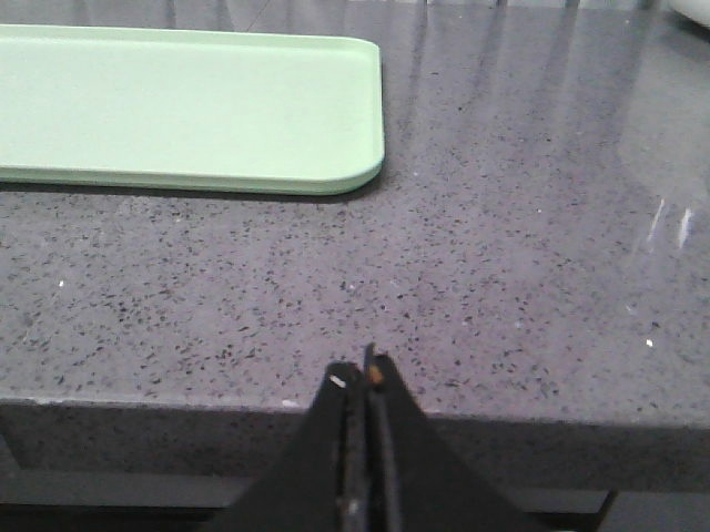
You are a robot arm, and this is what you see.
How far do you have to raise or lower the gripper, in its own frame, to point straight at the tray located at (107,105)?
up: 3.5 centimetres
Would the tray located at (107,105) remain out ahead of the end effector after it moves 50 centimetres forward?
no
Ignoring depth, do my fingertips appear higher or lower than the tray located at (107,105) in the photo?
lower
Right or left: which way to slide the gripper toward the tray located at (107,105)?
left
